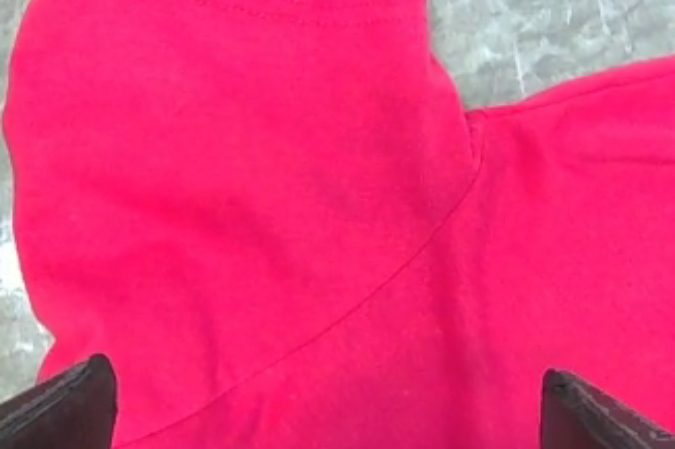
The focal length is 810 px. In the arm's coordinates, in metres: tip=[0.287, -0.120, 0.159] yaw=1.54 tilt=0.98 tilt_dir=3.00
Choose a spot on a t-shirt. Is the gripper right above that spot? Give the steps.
T-shirt: pixel (330, 267)
Going straight down, the gripper lands at: (276, 373)
Offset right in the picture ≈ 0.019 m
Offset up in the picture ≈ 0.039 m
Picture right, in the arm's axes = (cos(yaw), sin(yaw)) = (cos(1.54), sin(1.54)) = (0.031, 1.000)
Picture up, in the arm's axes = (-sin(yaw), cos(yaw)) = (-1.000, 0.031)
Move = offset right * picture right + offset up * picture up = 0.019 * (0.031, 1.000) + 0.039 * (-1.000, 0.031) = (-0.038, 0.020) m
Target = tip + move = (0.287, -0.120) + (-0.038, 0.020) = (0.249, -0.100) m
Length of the move = sqrt((-0.038)^2 + 0.020^2) = 0.043 m
Lined up (within 0.02 m)? 0.043 >= 0.02, so no
